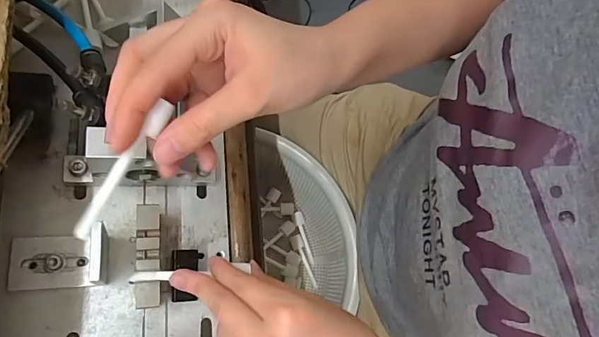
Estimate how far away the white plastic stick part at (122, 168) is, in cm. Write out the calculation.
Opposite edges: (169, 102), (75, 237)
Physical span ≈ 8.5 cm
Span in the image = √((169 - 75)² + (237 - 102)²) = 165 px
Focal length ≈ 410 px
Depth = focal length × physical span / span in the image = 410 × 8.5 / 165 = 21.1 cm
